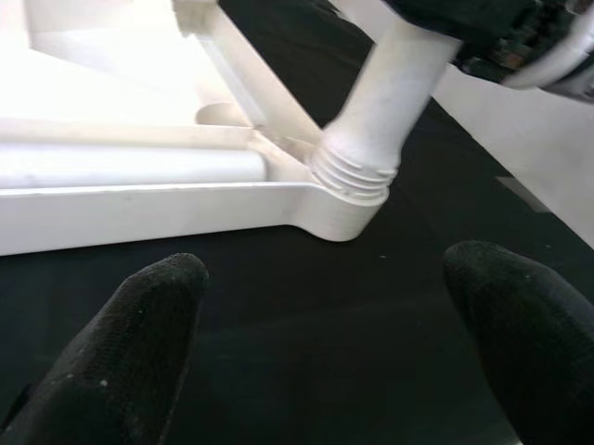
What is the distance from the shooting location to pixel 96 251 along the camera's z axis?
17.7cm

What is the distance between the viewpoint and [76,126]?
0.187 m

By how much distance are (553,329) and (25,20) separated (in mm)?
312

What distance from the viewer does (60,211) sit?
159 millimetres

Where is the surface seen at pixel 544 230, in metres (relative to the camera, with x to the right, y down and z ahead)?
(0.236, 0.006, 0.363)

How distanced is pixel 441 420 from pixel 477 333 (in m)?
0.122

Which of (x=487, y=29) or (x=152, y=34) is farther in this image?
(x=152, y=34)

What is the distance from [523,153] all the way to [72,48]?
17.15 inches

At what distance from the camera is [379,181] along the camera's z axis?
0.213m

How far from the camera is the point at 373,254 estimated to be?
0.803 feet

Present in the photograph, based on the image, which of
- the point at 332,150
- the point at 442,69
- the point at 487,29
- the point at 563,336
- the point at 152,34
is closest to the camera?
the point at 563,336

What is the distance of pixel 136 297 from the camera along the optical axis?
2.87 inches

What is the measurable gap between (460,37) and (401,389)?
161 mm

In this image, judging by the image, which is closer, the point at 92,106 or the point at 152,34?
the point at 92,106

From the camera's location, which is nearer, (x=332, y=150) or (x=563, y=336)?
(x=563, y=336)

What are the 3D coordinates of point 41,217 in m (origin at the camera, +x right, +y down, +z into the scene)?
(-0.107, -0.003, 0.157)

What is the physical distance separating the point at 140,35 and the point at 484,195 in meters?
0.341

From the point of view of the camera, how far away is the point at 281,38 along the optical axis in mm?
488

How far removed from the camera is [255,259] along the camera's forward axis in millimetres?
207

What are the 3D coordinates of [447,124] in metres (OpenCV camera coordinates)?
(0.185, -0.123, 0.468)

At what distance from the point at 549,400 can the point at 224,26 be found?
381 mm

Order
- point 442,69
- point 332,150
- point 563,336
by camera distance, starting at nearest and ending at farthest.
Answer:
1. point 563,336
2. point 442,69
3. point 332,150

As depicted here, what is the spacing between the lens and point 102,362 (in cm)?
6.0
